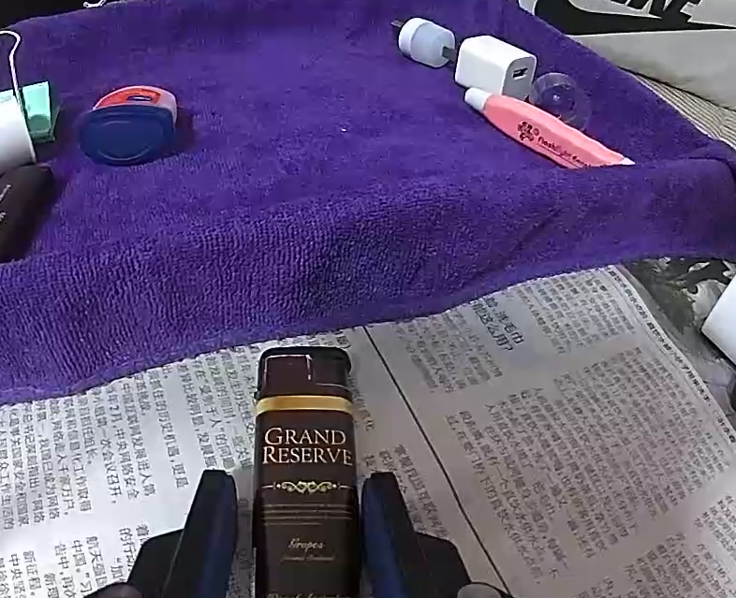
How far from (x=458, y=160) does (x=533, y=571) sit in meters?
0.15

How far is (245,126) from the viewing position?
0.729 feet

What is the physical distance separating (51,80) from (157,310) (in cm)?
19.1

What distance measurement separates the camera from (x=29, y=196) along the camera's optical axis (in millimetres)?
168

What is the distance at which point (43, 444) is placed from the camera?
12.3 centimetres

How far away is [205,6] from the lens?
0.27 metres

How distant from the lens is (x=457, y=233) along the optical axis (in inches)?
6.00

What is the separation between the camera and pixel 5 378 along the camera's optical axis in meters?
0.12

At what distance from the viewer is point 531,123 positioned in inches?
8.93

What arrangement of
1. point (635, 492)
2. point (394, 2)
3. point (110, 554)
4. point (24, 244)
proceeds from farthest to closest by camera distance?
point (394, 2) → point (24, 244) → point (635, 492) → point (110, 554)

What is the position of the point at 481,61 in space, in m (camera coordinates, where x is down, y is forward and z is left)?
(-0.112, 0.252, -0.055)

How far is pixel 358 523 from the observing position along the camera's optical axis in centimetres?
11.3

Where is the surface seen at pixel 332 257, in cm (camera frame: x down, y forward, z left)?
(-1.0, 14.1, 0.9)

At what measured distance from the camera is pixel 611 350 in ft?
0.55

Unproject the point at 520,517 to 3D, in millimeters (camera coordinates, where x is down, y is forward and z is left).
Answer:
(50, 126, -37)

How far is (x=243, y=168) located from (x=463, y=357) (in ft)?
0.34

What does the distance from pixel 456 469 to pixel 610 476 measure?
0.140 feet

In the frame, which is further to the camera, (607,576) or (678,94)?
(678,94)

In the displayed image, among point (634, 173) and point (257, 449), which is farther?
point (634, 173)

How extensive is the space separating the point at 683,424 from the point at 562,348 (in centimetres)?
4.5

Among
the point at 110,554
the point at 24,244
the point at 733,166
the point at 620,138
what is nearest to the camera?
the point at 110,554

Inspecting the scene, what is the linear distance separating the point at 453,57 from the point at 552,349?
0.18 m
